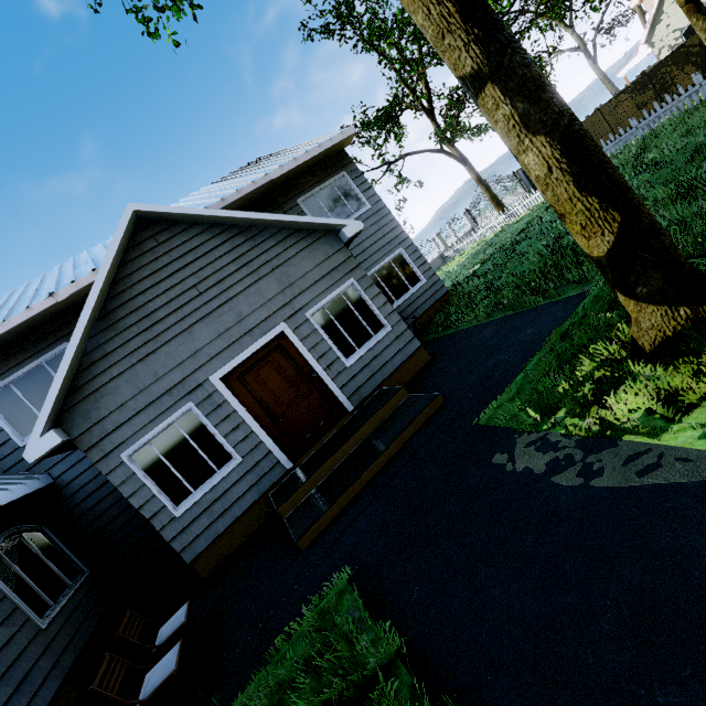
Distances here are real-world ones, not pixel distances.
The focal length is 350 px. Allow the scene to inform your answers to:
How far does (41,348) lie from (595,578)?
10533 millimetres

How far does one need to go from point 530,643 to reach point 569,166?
139 inches

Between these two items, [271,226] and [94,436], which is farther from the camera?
[271,226]

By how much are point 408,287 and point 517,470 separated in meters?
8.91

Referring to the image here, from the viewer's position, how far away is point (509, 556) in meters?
2.60

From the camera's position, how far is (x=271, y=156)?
44.3 feet

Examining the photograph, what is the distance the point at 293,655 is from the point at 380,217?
11.1 meters

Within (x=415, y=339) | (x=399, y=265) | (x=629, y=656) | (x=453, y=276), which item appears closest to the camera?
(x=629, y=656)

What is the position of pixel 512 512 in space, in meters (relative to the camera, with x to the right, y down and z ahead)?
(1.32, 1.32, 2.91)

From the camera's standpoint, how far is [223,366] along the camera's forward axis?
6.47 m

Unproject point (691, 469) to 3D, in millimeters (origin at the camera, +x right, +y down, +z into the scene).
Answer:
(2185, 752, 2281)

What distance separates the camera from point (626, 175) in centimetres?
1005

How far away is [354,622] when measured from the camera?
3051 millimetres

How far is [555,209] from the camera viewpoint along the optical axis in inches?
134

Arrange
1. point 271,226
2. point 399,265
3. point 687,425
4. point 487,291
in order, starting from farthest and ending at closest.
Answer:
point 399,265 > point 487,291 > point 271,226 > point 687,425

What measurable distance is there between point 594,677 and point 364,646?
162cm

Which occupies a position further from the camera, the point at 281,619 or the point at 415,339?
the point at 415,339

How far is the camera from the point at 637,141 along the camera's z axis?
12.9 metres

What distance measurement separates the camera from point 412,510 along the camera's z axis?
12.5 ft

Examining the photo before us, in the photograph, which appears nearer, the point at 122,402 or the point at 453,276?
the point at 122,402

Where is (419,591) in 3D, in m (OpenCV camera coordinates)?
(0.54, 1.93, 2.86)

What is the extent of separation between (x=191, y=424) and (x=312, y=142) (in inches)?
374

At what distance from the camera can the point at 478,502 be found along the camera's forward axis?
128 inches
